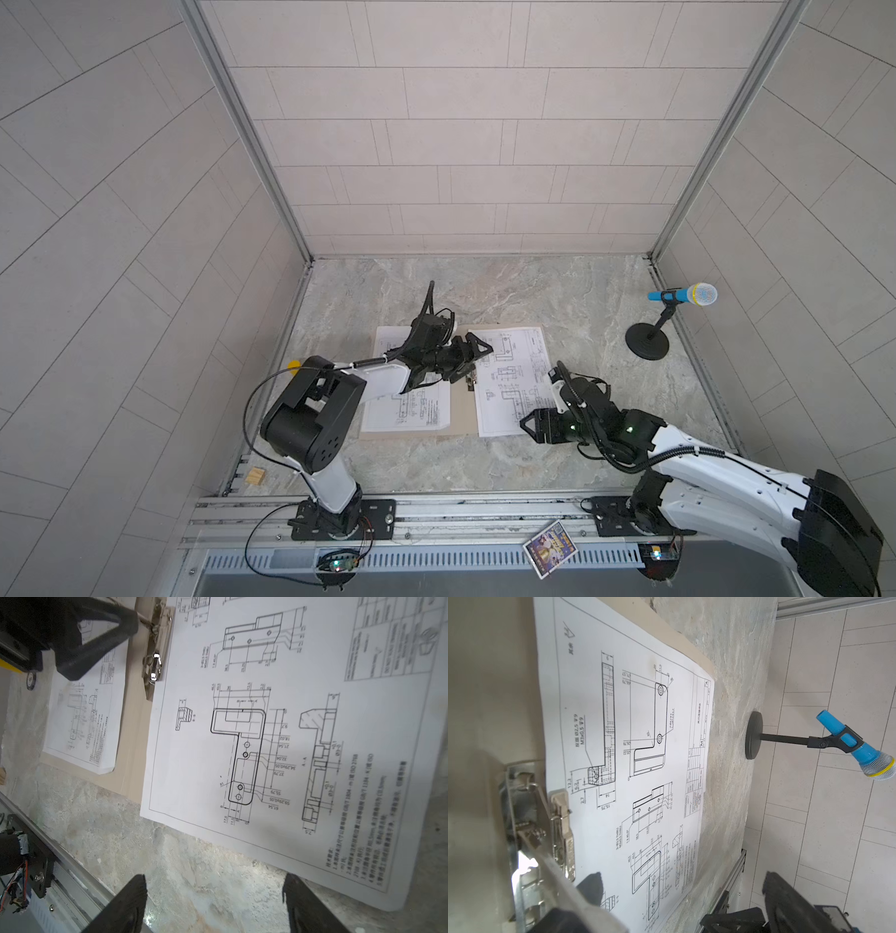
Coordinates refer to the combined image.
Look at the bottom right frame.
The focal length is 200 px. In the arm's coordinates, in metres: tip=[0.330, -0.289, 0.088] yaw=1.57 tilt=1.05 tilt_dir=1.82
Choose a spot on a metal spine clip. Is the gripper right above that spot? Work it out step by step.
Metal spine clip: pixel (555, 826)
Going straight down, the gripper lands at: (583, 836)
Gap right in the picture ≈ -0.016 m
Gap up in the picture ≈ 0.015 m
Picture right, in the arm's axes = (cos(yaw), sin(yaw)) = (cos(1.57), sin(1.57)) = (0.001, 1.000)
Picture up, in the arm's axes = (-sin(yaw), cos(yaw)) = (-1.000, 0.001)
Move = gap right × picture right + gap up × picture up = -0.016 × (0.001, 1.000) + 0.015 × (-1.000, 0.001) = (-0.015, -0.016) m
Goal = tip + move = (0.330, -0.289) + (-0.015, -0.016) = (0.315, -0.305) m
Length of the move = √((-0.015)² + (-0.016)²) = 0.022 m
Lined up (within 0.02 m)? 0.022 ≥ 0.02, so no
